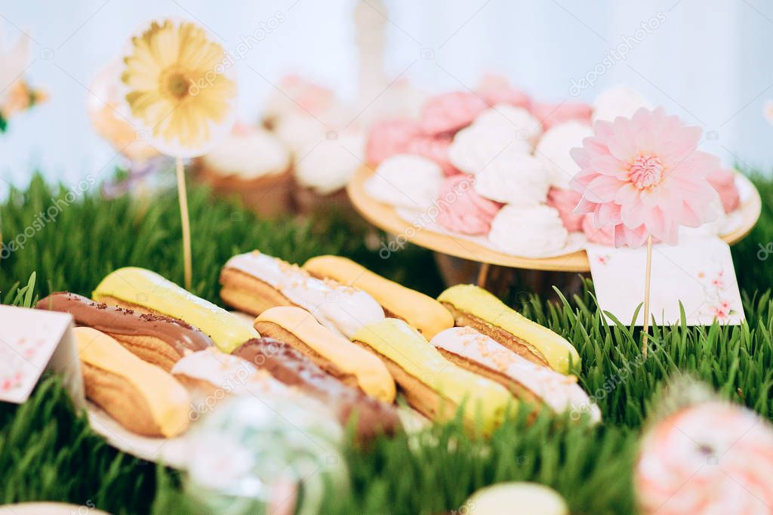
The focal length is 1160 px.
The estimated depth of pixel (525, 188) from the camera is 80 cm.
The estimated depth of the chocolate glazed eclair at (133, 328) from the camera is 71 cm.
The estimated depth of the white card with floral print at (669, 281) from the camera is 76 cm.
